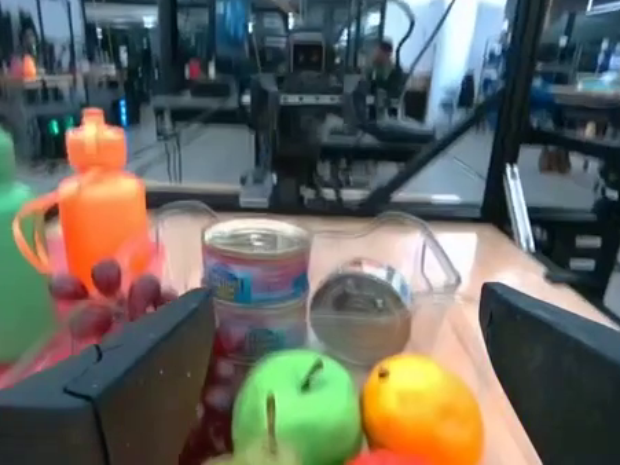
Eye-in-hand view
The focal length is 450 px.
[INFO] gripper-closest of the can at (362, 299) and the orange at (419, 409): the orange
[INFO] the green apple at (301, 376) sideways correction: left by 1.2 cm
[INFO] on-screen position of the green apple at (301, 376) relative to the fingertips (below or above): below
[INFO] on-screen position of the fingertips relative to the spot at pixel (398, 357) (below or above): above
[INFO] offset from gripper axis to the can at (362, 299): right by 3.8 cm, down by 13.2 cm
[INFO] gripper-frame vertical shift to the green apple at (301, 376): down by 11.9 cm
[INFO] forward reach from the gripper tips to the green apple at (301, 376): 11.8 cm
